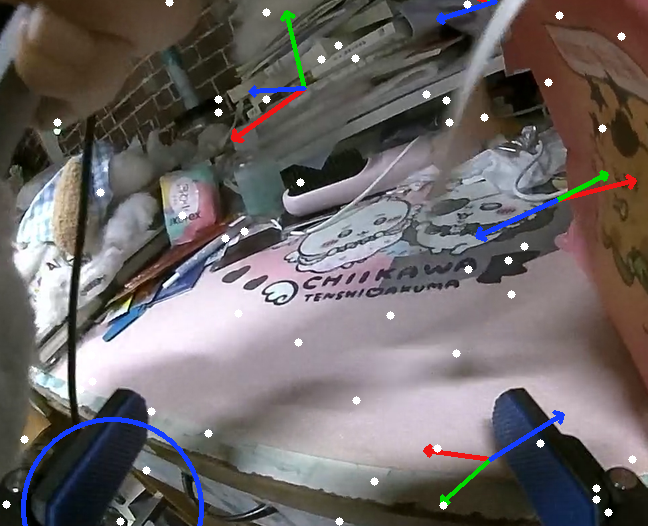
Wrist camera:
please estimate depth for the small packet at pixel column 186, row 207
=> About 0.469 m
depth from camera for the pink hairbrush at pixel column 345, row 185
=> About 0.375 m
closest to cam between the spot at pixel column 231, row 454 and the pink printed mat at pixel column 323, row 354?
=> The spot at pixel column 231, row 454
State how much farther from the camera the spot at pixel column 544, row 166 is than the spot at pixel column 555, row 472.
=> About 0.198 m
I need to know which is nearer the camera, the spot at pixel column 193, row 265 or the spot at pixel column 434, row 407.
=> The spot at pixel column 434, row 407
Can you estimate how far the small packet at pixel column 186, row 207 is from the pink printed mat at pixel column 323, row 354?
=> About 0.327 m
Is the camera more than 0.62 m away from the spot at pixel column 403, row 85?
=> No
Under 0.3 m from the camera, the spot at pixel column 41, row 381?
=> No
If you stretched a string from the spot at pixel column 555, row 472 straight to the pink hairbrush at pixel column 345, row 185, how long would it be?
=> About 0.326 m
